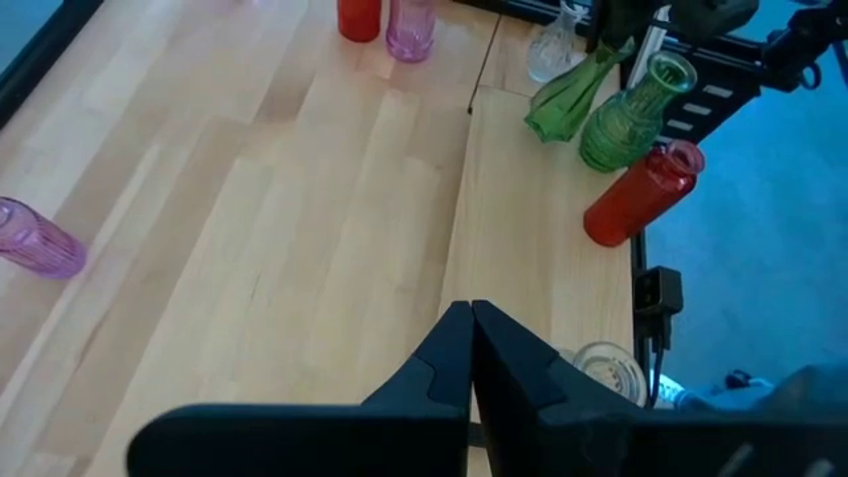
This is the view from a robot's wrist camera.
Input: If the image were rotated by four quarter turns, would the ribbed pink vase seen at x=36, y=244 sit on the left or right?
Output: Left.
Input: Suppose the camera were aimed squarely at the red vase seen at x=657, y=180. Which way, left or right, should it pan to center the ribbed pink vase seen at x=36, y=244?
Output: Left.
